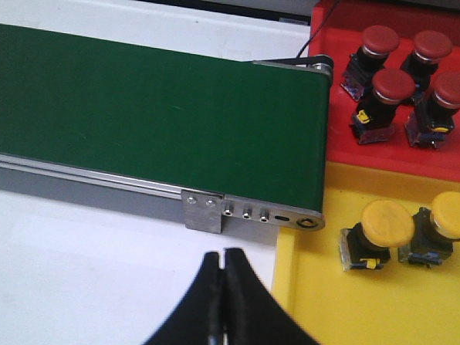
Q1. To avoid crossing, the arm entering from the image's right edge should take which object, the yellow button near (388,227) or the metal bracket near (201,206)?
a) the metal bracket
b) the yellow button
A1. b) the yellow button

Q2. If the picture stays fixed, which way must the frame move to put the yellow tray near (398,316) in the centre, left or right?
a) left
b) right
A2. b) right

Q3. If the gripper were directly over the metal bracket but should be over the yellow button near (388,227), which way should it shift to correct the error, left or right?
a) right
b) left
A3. a) right

